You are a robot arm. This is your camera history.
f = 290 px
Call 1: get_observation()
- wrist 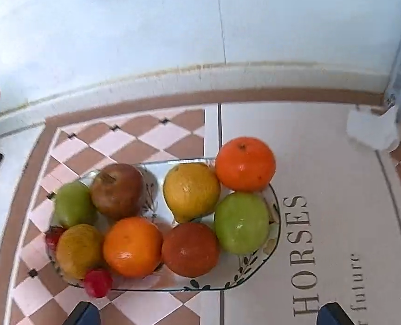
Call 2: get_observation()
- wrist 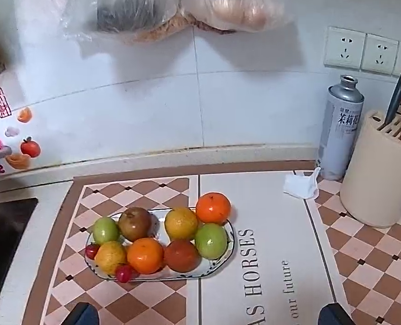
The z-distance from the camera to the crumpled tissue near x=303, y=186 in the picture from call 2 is 24 inches.
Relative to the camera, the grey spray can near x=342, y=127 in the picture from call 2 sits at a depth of 22 inches.
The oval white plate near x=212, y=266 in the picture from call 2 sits 18 inches from the camera.
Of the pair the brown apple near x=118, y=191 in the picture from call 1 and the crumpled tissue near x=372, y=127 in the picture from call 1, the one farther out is the crumpled tissue.
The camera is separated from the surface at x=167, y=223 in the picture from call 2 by 20 inches.
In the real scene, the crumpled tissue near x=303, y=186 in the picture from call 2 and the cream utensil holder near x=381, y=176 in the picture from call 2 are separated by 8 inches, point to point.
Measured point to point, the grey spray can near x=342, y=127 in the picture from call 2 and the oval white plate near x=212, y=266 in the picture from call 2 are 15 inches apart.
